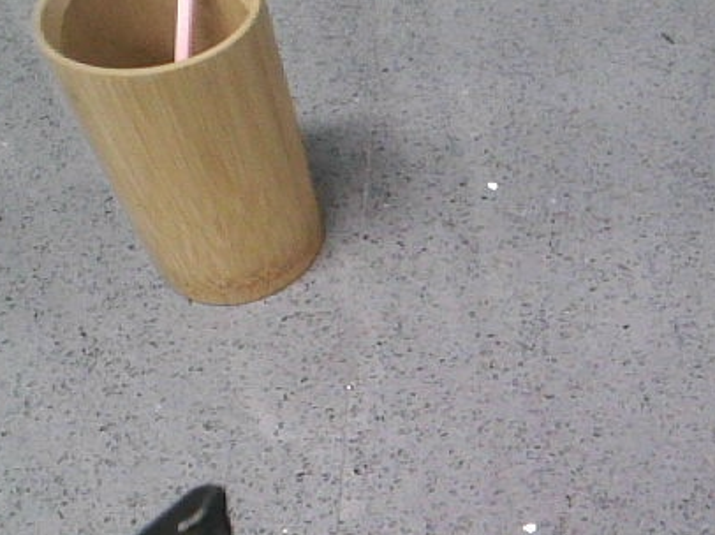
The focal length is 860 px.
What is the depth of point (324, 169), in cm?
44.3
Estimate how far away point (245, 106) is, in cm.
31.5
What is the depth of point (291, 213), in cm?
37.1
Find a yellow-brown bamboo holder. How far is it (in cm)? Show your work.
Pixel: (196, 134)
Edge pixels: (103, 164), (282, 74)
Span in pixels = sqrt((282 - 103)^2 + (164 - 74)^2) = 200 px
Physical span ≈ 7.5 cm
Distance from the camera = focal length * physical span / span in pixels = 860 * 7.5 / 200 = 32.2 cm
